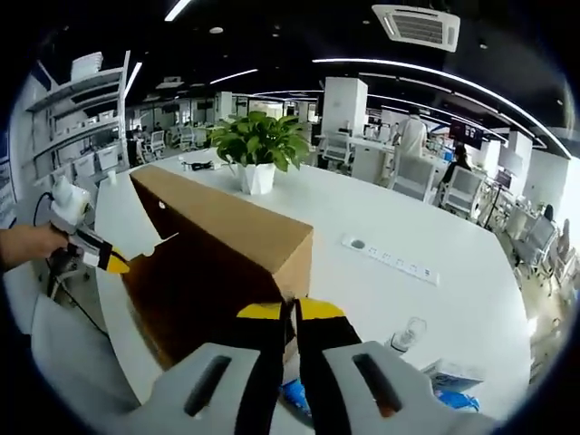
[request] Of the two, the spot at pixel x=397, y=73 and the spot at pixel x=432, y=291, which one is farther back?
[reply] the spot at pixel x=397, y=73
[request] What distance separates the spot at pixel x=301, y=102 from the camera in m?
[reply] about 5.712 meters
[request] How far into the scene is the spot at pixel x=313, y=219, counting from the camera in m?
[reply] about 0.603 meters
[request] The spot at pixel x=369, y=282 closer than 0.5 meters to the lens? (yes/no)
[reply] yes
